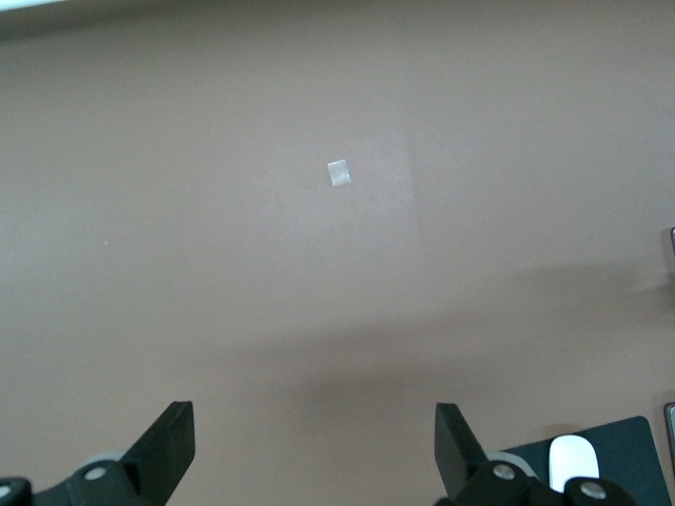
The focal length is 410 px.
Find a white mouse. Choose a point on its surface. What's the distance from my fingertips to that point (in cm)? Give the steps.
Where the fingertips would meet: pixel (315, 412), depth ≈ 16.4 cm
White mouse: pixel (575, 460), depth ≈ 51.3 cm
Forward = object depth − fingertip depth = 51.3 − 16.4 = 34.9 cm
Right of the fingertips ≈ 30.7 cm
Down from the fingertips ≈ 19.4 cm
Distance = √(forward² + right² + down²) = √(34.9² + 30.7² + 19.4²) = 50.4 cm
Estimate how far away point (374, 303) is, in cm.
53.5
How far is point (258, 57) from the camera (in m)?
0.528
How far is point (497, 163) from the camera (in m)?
0.521
